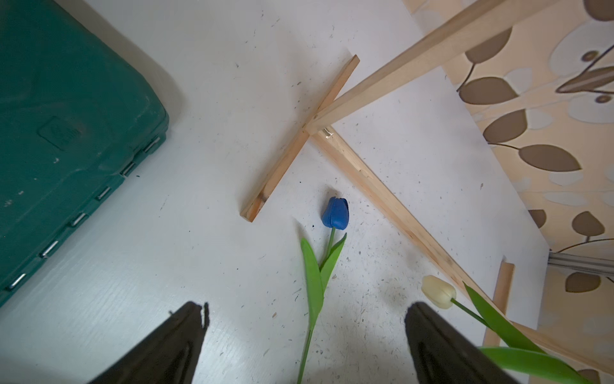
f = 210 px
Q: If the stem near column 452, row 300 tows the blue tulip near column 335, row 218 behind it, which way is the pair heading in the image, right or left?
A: Right.
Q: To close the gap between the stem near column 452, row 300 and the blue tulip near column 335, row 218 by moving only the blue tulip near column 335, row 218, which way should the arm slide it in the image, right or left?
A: Right.
